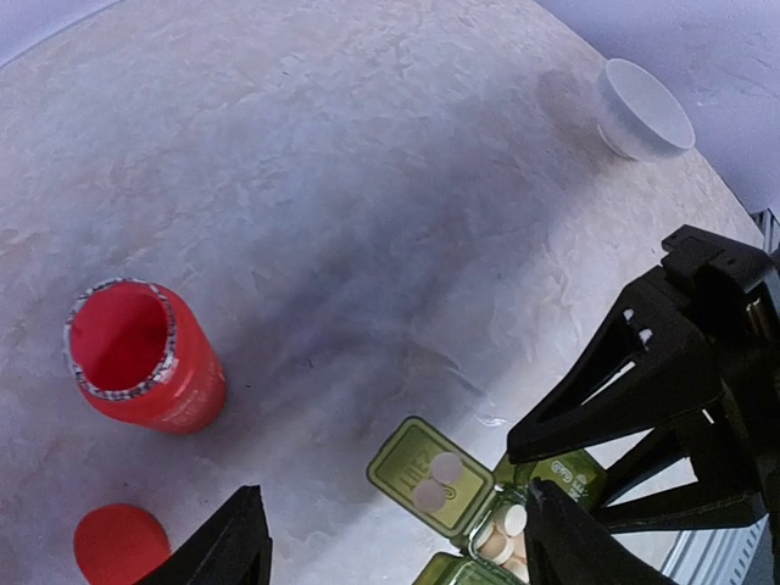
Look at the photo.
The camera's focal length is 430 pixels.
Which side of the image, right or left, is nearer to the red bottle at pixel (141, 358)?
left
Suppose the red bottle at pixel (141, 358) gets bumped leftward in the photo. Does that move it toward the centre?
no
If the red cap at pixel (120, 542) gets towed away from the middle of the image, which side goes first, right or left?
left
